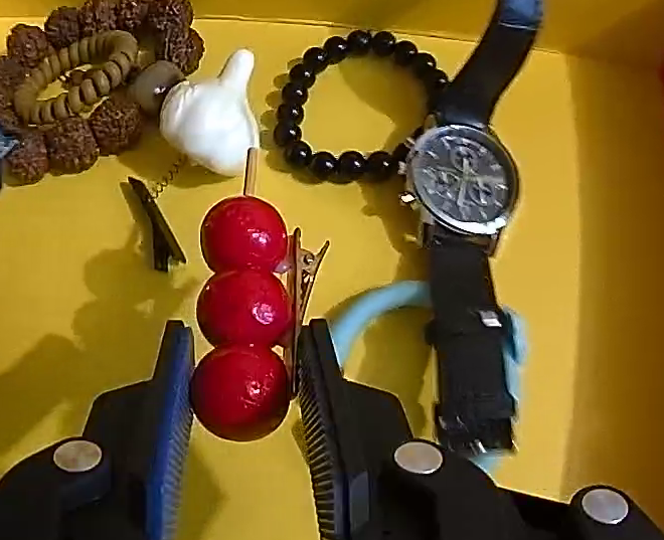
Which is the more distant of point [376, 262] and point [175, 393]?
point [376, 262]
Which is the more distant of point [316, 84] and point [658, 402]?
point [316, 84]
What distance separates point [304, 202] from the camera? (Unit: centimeters)
20.4 centimeters
Estimate depth: point [560, 119]. (Unit: centimeters)
21.5 centimeters
What distance is point [374, 275] from the camera at? (Unit: centimeters)
19.3 centimeters
Next, the distance between point [658, 402] and point [374, 275]. (Unit: centimeters)
10.0 centimeters
